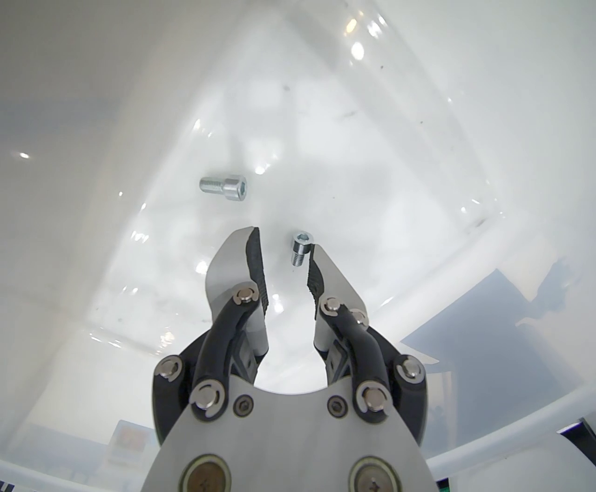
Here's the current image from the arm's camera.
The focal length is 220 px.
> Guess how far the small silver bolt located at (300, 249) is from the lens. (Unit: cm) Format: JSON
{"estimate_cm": 13.1}
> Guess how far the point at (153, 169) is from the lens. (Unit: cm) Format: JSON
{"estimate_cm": 11.4}
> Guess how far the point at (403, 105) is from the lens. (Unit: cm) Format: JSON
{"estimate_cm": 10.4}
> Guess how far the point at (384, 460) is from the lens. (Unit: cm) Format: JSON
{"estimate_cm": 4.9}
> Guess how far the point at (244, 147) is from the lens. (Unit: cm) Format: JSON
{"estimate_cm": 11.1}
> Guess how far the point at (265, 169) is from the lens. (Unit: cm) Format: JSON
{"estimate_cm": 11.7}
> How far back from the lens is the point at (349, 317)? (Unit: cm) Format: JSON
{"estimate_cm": 8.4}
